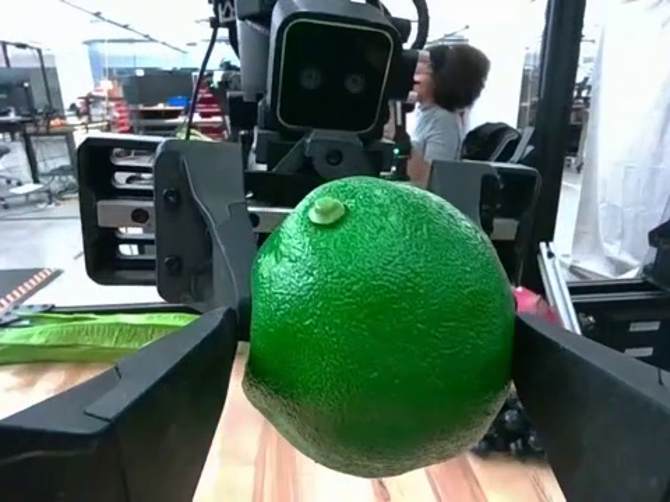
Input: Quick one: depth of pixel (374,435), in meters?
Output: 0.091m
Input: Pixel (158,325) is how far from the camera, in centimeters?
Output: 54.4cm
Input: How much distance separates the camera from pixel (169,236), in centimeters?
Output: 16.5cm
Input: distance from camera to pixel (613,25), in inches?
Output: 101.3in
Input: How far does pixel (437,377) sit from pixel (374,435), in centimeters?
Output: 1.8cm
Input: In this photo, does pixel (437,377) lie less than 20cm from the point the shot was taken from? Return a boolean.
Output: true
